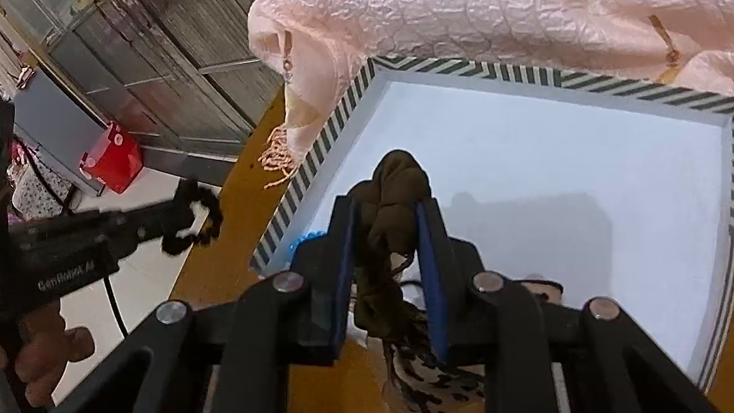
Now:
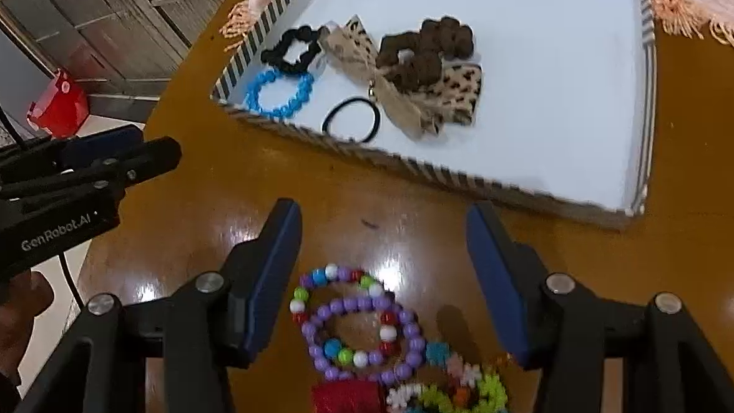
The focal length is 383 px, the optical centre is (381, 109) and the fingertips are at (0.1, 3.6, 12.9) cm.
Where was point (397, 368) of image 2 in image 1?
out of view
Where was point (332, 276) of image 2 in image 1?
out of view
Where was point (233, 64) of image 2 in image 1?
[277, 217]
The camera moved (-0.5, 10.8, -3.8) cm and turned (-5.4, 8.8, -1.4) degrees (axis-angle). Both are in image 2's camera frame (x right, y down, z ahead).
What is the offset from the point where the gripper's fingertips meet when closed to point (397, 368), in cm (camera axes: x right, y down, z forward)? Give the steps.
Same point in image 1: out of view, so can't triangulate
Estimated depth ~ 17.9 cm
Right of the camera ~ 0.9 cm
Down from the camera ~ 14.5 cm
From the fingertips = (right, down, depth) - fingertips = (0.9, 14.5, 17.9) - (0.1, 3.6, 12.9) = (0.8, 10.9, 5.0) cm
Between the fingers? no
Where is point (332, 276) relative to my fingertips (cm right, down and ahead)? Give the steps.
Same point in image 1: out of view, so can't triangulate
Estimated depth ~ 22.2 cm
Right of the camera ~ -3.1 cm
Down from the camera ~ 10.4 cm
From the fingertips = (right, down, depth) - fingertips = (-3.1, 10.4, 22.2) - (0.1, 3.6, 12.9) = (-3.2, 6.8, 9.3) cm
Between the fingers? no
